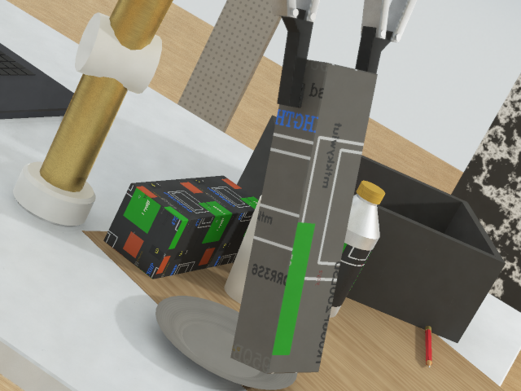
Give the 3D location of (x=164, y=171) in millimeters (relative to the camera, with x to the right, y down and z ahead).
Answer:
(-125, -31, 1549)

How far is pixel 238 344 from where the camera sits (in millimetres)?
755

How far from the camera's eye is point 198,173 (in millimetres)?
1601

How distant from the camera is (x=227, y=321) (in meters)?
1.203

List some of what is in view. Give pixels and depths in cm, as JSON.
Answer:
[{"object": "plate", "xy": [212, 340], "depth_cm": 116.3}]

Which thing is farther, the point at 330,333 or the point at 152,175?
the point at 152,175

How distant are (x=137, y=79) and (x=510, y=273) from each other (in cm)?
302.7

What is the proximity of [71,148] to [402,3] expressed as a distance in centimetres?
54.4

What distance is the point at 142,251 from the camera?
1.239m

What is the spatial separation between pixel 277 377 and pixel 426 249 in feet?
1.185

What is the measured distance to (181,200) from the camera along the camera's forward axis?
126.2cm

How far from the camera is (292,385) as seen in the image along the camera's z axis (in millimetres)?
1165

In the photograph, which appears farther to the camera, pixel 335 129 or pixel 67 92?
pixel 67 92

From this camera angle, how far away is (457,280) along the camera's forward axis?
1447mm

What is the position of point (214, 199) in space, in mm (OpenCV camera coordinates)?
(-51, 4, 1314)

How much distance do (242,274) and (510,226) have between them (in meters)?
2.880

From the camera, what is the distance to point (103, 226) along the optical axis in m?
1.300

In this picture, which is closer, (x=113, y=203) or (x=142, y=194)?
(x=142, y=194)
